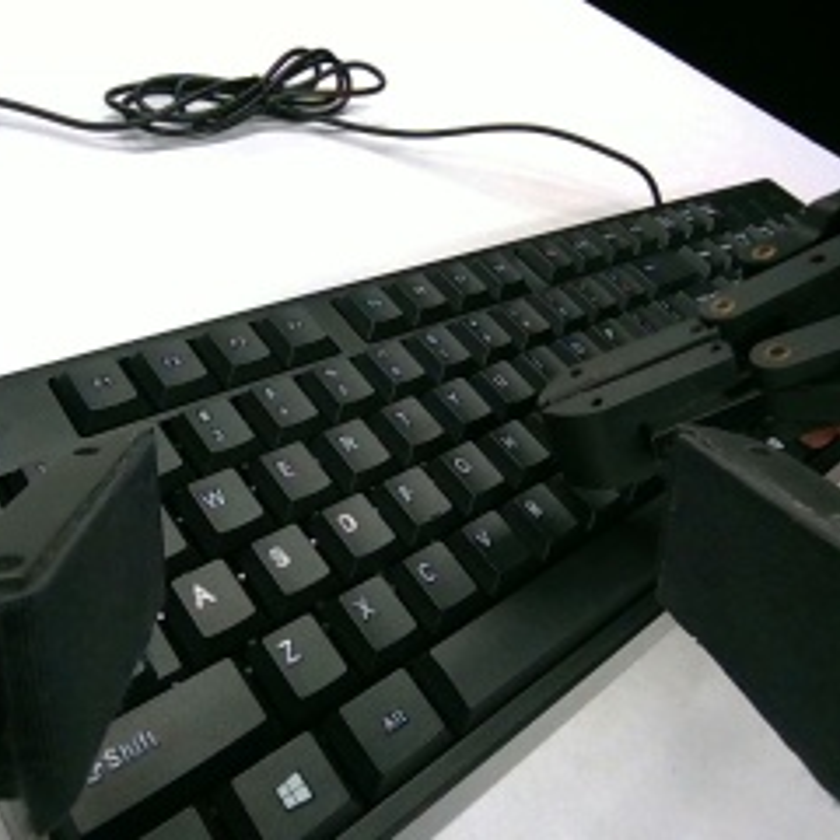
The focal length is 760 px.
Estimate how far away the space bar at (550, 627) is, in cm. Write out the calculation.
Physical size ≈ 1.6 cm
Edges: (524, 589), (566, 650)
Apparent size = √((566 - 524)² + (650 - 589)²) = 74 px
Depth = focal length × physical size / apparent size = 760 × 1.6 / 74 = 16.4 cm
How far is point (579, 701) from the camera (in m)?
0.18
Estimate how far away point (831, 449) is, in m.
0.25
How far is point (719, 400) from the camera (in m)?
0.16
